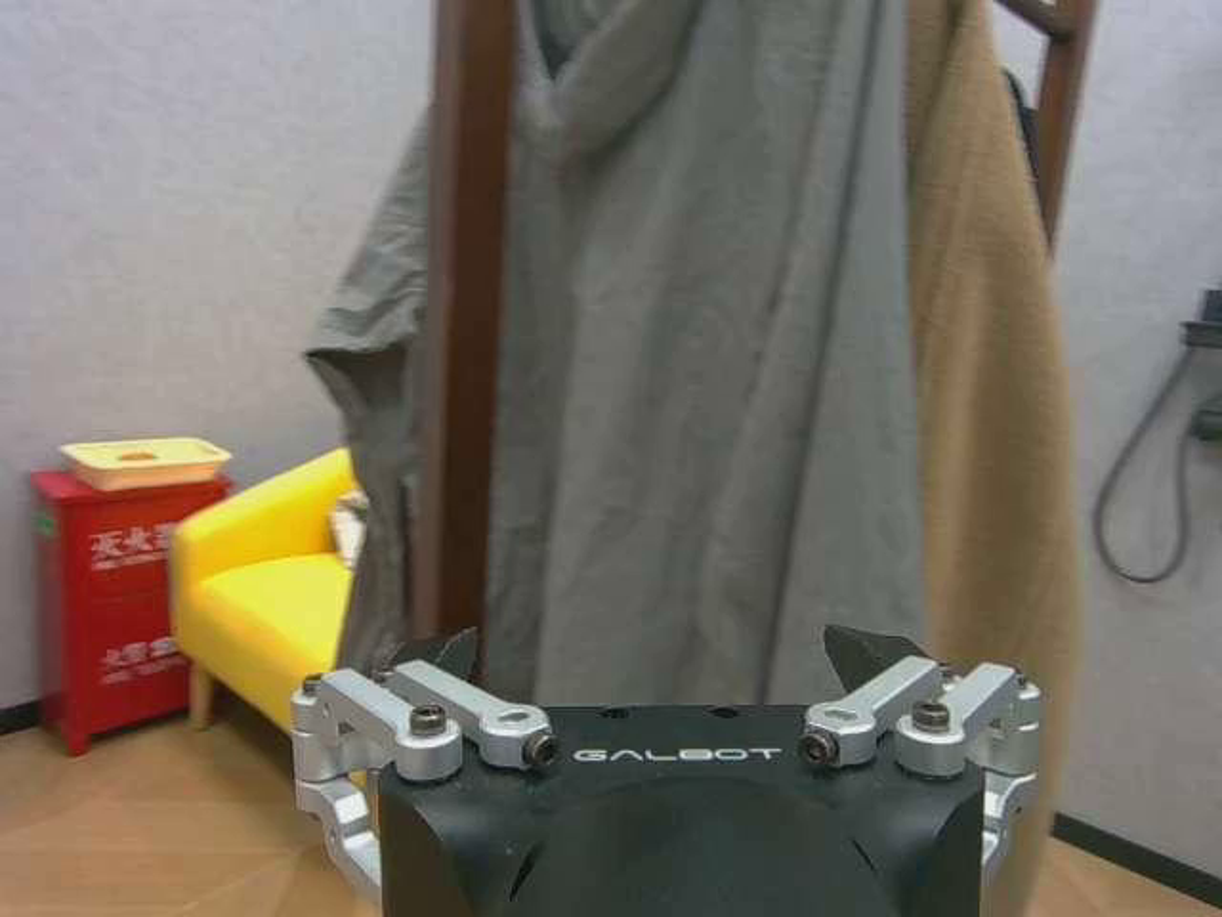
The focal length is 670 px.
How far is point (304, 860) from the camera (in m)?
1.255
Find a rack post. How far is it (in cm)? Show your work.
Location: (468, 325)
Opposite edges: (426, 317), (499, 321)
Span in the image = √((499 − 426)² + (321 − 317)²) = 73 px
Actual span ≈ 5.0 cm
Depth = focal length × actual span / span in the image = 670 × 5.0 / 73 = 45.9 cm
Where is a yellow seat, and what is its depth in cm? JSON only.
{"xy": [289, 595], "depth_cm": 151.0}
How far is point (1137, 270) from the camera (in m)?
1.332
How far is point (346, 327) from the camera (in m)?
0.555
